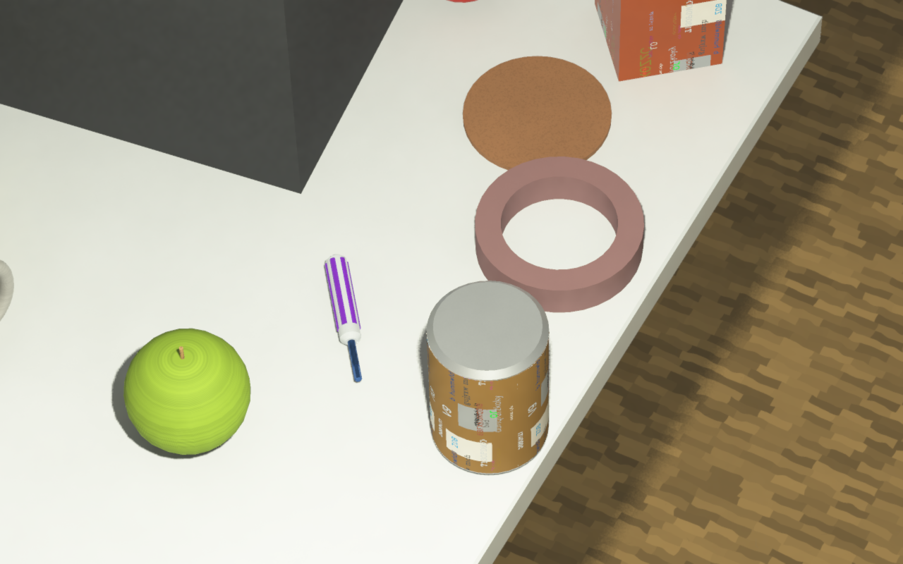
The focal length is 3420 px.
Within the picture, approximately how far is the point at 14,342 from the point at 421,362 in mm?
262

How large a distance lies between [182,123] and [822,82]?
4.455 ft

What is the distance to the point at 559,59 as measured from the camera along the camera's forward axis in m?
2.321

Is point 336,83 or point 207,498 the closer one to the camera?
point 207,498

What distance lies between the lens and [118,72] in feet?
7.322

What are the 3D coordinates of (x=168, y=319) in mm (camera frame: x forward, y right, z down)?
(2203, -182, 24)

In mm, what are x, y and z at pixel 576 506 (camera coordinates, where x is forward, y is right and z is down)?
(3186, 117, 209)

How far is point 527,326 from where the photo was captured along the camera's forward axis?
205.8cm

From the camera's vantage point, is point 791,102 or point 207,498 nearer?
point 207,498

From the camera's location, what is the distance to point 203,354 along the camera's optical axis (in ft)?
6.885

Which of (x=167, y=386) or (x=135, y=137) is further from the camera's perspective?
(x=135, y=137)

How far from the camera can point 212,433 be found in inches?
82.67

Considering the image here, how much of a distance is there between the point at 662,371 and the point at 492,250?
109.5 cm

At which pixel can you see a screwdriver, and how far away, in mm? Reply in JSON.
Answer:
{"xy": [344, 307], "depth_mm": 2188}

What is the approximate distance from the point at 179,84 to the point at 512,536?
1045 mm

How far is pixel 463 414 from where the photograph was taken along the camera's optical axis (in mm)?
2075

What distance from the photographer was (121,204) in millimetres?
2259

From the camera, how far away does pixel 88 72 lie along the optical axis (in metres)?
2.246
